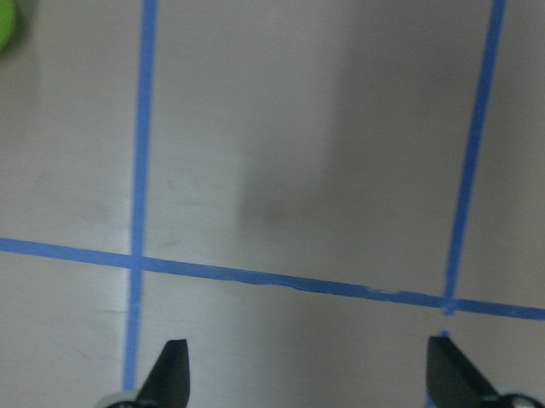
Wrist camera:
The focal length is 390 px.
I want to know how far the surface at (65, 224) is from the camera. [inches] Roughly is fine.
around 11 inches
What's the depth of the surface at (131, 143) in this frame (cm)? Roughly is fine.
around 28 centimetres
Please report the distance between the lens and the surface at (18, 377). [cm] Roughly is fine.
around 30 centimetres
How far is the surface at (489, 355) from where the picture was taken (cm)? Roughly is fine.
around 32 centimetres
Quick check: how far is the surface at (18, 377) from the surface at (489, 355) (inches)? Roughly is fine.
around 15 inches
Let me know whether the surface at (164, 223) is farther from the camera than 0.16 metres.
yes
